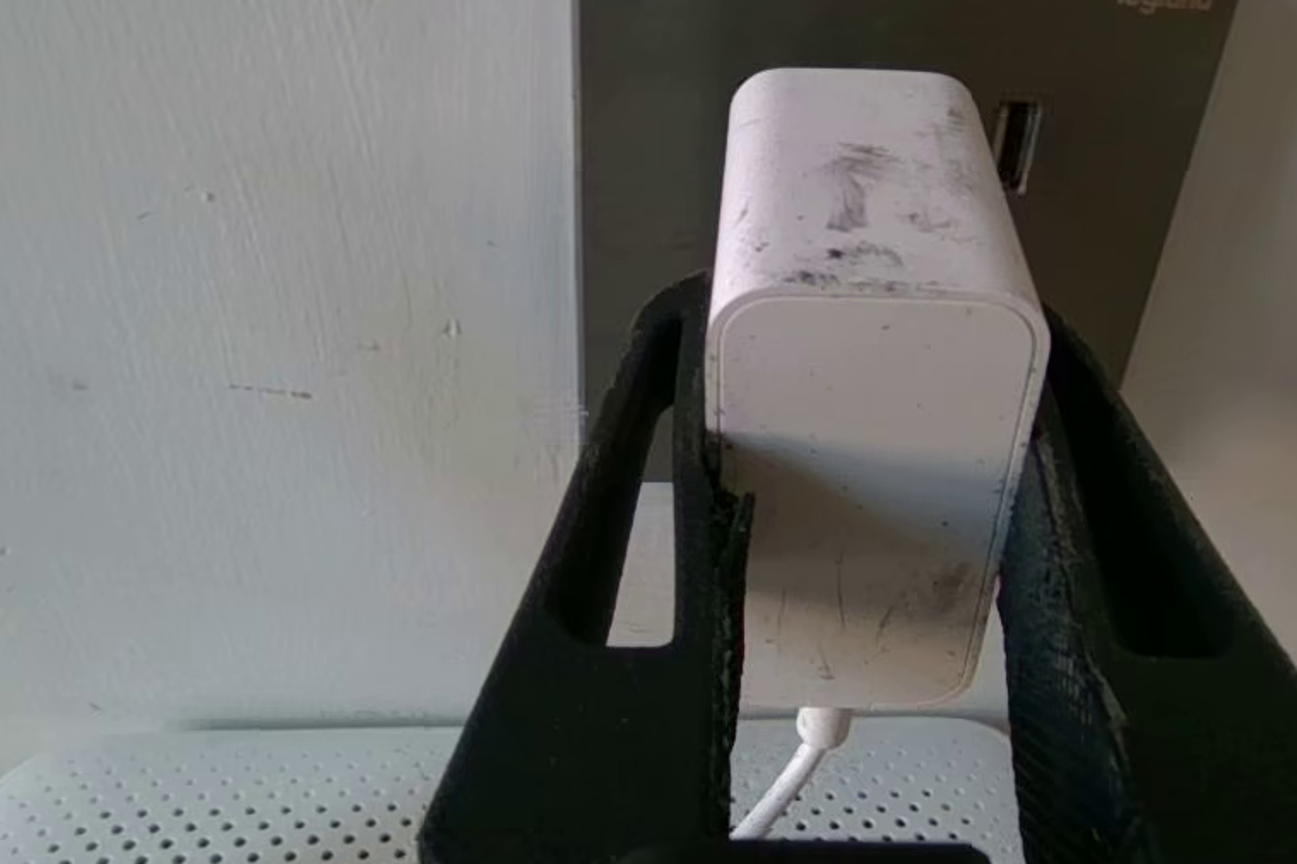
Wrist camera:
* **length (the white adapter):** 71mm
* **breadth of the white adapter:** 30mm
* **the white adapter-the dark grey wall socket closer to camera:** The white adapter
* **Euclidean distance the white adapter @ column 878, row 334 to the dark grey wall socket @ column 1075, row 26:** 72mm
